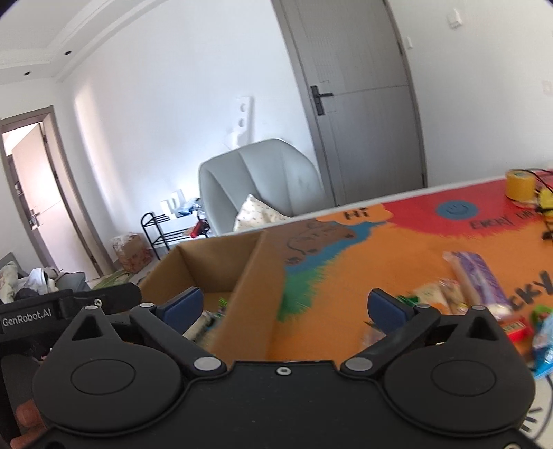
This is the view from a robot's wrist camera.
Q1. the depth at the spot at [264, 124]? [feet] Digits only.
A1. 6.1

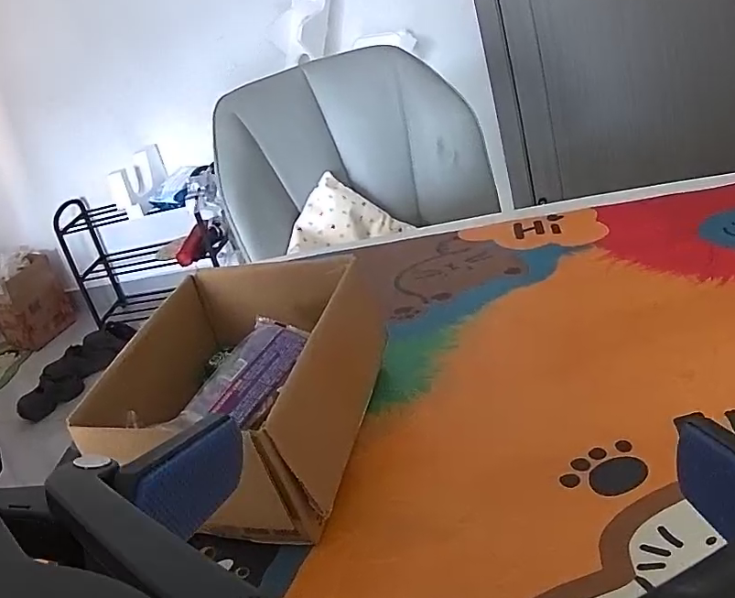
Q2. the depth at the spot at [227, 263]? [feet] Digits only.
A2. 7.6

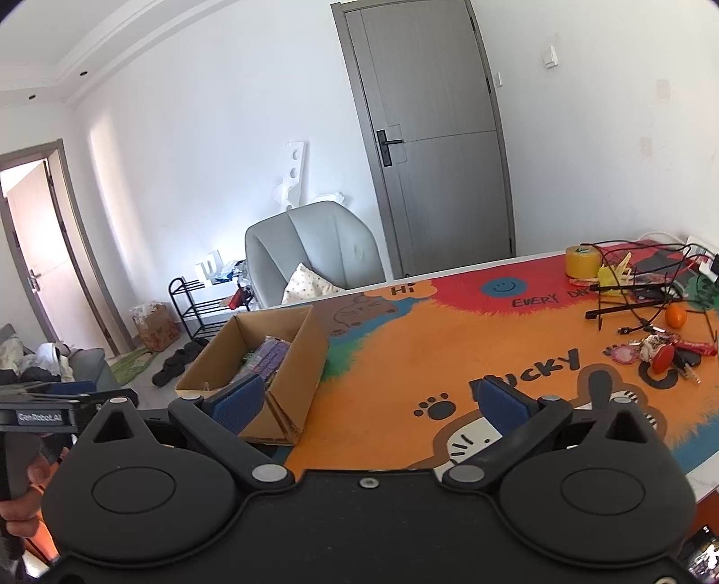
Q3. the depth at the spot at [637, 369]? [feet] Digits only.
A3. 1.1

